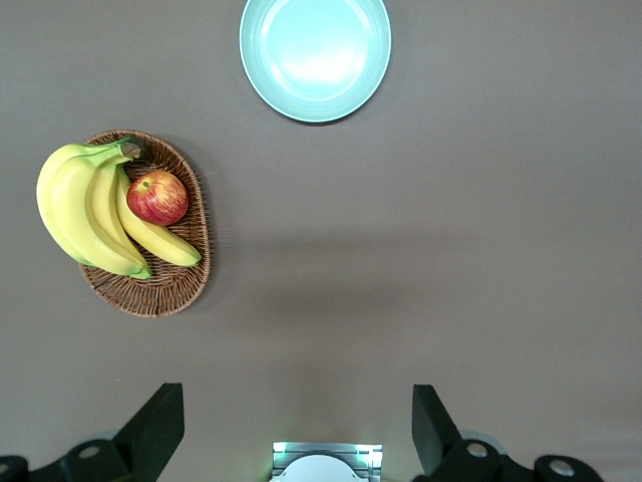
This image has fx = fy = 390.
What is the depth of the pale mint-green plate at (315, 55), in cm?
51.6
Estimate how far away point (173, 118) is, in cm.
55.3
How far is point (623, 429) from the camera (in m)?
0.659
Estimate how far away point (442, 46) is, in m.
0.517
